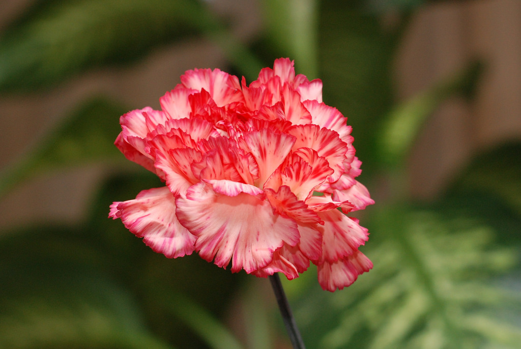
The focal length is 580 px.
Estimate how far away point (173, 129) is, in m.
0.142
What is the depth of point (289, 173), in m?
0.144
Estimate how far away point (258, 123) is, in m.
0.146
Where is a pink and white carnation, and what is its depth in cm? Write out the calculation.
Location: (248, 177)
Edges: (121, 121), (367, 233)
Size in pixels = sqrt((367 - 121)^2 + (233 - 121)^2) = 270 px
Actual size ≈ 6.8 cm
Depth = focal length * actual size / size in pixels = 580 * 6.8 / 270 = 14.6 cm
